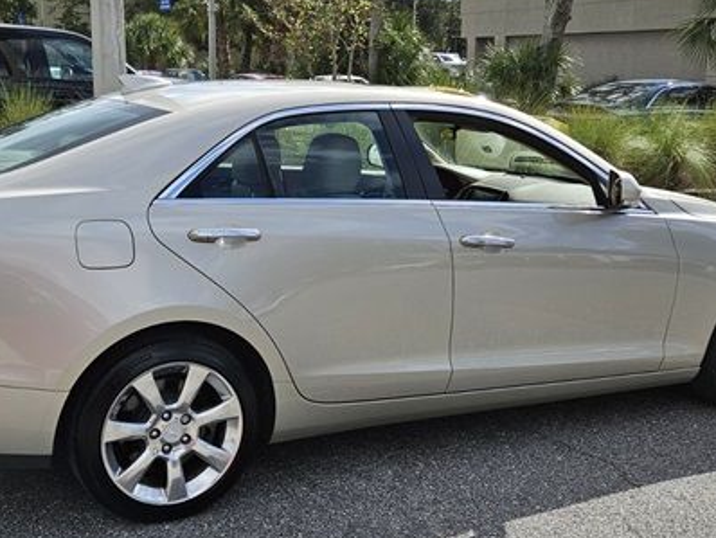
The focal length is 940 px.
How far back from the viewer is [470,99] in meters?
4.16

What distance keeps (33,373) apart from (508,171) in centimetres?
271

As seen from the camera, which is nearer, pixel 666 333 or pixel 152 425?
pixel 152 425

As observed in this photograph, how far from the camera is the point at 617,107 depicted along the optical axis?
17160 mm

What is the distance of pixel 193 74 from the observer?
3126 centimetres

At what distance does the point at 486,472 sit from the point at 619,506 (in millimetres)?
544

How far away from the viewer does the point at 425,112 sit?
3972 millimetres

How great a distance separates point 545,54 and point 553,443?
15926 mm

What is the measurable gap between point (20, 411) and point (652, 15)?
108 ft

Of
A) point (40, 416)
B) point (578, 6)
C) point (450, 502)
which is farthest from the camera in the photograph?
point (578, 6)

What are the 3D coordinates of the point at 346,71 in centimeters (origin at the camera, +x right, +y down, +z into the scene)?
(-32, -527, 2539)

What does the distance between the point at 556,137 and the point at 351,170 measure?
3.32 ft

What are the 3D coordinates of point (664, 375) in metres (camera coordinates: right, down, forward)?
(1.43, 0.50, 4.47)

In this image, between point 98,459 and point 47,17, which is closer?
point 98,459

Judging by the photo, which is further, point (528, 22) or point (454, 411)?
point (528, 22)

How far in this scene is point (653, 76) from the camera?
1293 inches

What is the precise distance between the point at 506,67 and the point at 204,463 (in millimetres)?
16671

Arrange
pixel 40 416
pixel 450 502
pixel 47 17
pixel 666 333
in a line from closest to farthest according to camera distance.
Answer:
pixel 40 416
pixel 450 502
pixel 666 333
pixel 47 17

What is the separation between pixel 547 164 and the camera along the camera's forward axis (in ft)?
15.1

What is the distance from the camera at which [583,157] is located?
168 inches

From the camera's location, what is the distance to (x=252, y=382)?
351 centimetres

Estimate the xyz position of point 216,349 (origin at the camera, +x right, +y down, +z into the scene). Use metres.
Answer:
(-0.51, 0.29, 3.35)

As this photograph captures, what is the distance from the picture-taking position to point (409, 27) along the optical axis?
25.4m
